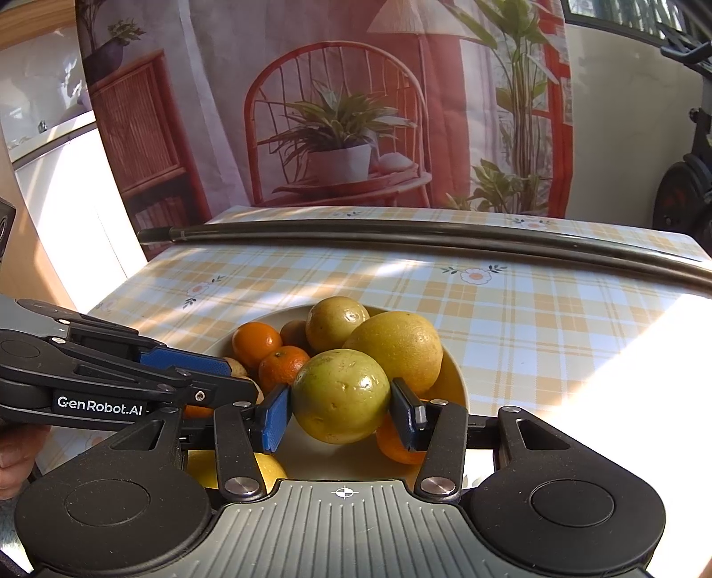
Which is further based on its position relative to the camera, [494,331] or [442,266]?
[442,266]

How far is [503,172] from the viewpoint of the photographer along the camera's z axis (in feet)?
2.474

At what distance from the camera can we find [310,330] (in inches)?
9.07

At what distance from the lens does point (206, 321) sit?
0.328 m

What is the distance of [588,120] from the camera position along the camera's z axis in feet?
2.506

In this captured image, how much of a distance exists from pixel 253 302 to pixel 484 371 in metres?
0.236

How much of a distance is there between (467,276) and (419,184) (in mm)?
520

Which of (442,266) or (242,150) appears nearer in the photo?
(442,266)

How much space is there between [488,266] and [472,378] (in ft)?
0.511

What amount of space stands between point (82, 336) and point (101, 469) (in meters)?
0.131

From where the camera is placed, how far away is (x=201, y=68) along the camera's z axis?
506 mm

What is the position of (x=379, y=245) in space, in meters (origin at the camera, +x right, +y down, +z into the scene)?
(0.046, -0.078, 0.391)

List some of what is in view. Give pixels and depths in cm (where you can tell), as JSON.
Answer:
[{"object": "orange", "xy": [394, 443]}, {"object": "large lemon", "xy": [396, 351], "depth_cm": 18.1}, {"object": "yellow-green citrus", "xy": [341, 396], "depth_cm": 12.2}]

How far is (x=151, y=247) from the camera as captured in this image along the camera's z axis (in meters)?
0.655

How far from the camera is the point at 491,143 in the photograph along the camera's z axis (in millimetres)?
708

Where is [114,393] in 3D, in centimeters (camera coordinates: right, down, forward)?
(-7.9, 2.9, 9.4)

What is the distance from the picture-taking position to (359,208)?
0.522m

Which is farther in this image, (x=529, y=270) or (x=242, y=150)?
(x=242, y=150)
